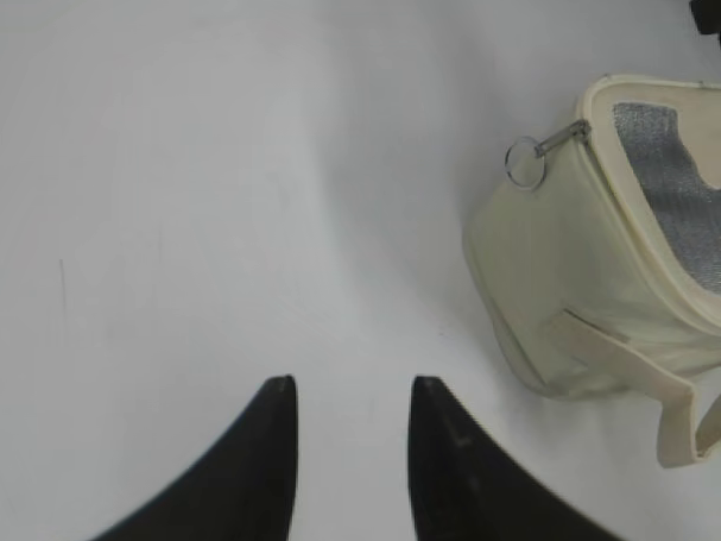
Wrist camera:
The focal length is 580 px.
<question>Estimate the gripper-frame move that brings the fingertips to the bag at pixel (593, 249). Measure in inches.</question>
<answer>right by 4.6 / down by 0.8 / forward by 6.5</answer>
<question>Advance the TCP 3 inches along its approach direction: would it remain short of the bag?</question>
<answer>Yes.</answer>
